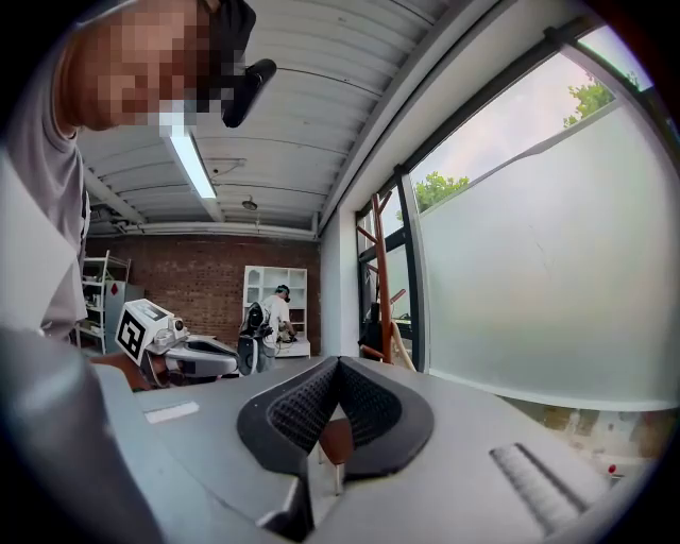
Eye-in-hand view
Q1. what depth is the surface at (x=309, y=238) at
1) 6.2 metres
2) 2.9 metres
3) 1.4 metres
A1. 2) 2.9 metres

Q2. what depth is the surface at (x=401, y=226) at
1) 0.8 metres
2) 3.1 metres
3) 0.4 metres
4) 1.5 metres
A2. 4) 1.5 metres

Q3. what depth is the surface at (x=220, y=312) at
1) 1.4 metres
2) 4.3 metres
3) 0.8 metres
4) 2.4 metres
A3. 4) 2.4 metres

Q4. what depth is the surface at (x=227, y=279) at
1) 8.2 metres
2) 4.6 metres
3) 2.5 metres
A4. 3) 2.5 metres

Q5. what depth is the surface at (x=289, y=306) at
1) 1.3 metres
2) 5.2 metres
3) 10.3 metres
4) 2.6 metres
A5. 4) 2.6 metres

